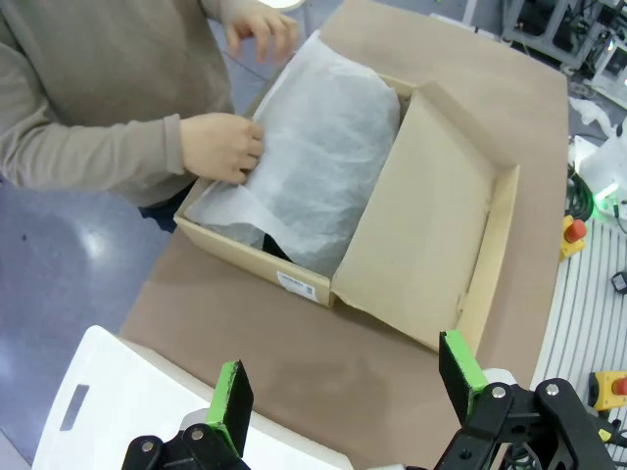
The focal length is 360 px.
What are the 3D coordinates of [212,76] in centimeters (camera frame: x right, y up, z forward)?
(-19.6, 31.6, 61.9)

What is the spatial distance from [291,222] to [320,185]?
63 millimetres

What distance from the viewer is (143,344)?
1.575 feet

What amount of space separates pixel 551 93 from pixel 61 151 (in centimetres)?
93.6

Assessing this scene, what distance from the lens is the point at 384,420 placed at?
0.430 metres

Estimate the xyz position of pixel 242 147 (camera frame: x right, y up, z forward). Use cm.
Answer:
(-8.8, 11.6, 42.5)

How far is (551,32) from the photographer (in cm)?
165.9

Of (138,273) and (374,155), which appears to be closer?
(374,155)

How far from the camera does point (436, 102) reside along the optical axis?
1.595 ft

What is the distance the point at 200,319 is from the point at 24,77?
1.448 ft

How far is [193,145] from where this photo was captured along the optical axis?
0.408m

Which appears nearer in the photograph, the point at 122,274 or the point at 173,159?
the point at 173,159

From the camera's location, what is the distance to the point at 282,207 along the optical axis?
436 mm

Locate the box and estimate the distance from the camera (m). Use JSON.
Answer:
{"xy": [256, 263], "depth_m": 0.433}

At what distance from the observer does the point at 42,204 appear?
166.7 centimetres

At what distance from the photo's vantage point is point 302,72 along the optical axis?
19.47 inches

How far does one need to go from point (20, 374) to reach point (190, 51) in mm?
1905

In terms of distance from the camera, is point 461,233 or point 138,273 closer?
point 461,233
